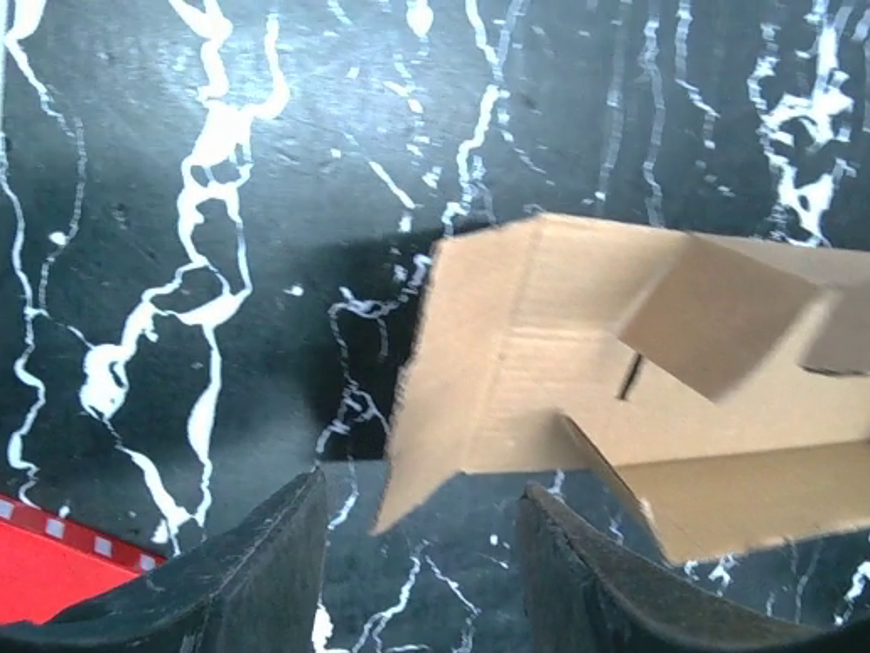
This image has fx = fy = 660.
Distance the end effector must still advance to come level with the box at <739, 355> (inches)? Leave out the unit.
1.6
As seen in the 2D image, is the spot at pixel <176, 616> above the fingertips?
no
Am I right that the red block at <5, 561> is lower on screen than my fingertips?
yes
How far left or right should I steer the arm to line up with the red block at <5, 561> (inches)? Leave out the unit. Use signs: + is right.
-4.2
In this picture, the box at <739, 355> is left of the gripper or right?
right
